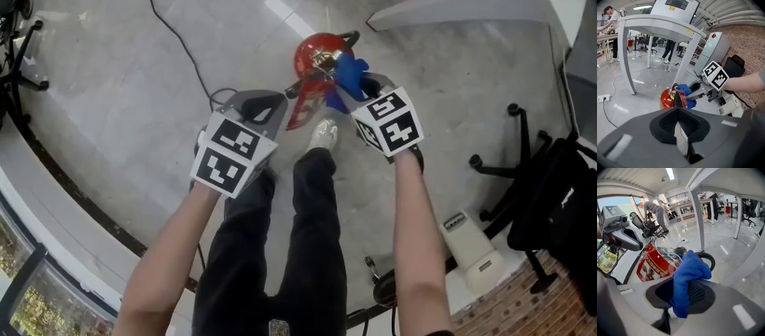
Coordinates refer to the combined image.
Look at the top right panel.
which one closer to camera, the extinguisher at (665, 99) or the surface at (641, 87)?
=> The extinguisher at (665, 99).
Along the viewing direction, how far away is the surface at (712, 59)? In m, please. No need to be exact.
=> 1.24 metres.
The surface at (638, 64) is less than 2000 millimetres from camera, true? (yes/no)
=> Yes.
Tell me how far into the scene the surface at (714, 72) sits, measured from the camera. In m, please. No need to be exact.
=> 0.14 metres.
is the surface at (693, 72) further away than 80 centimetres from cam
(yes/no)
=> Yes.
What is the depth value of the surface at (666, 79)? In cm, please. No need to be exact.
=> 94 centimetres.
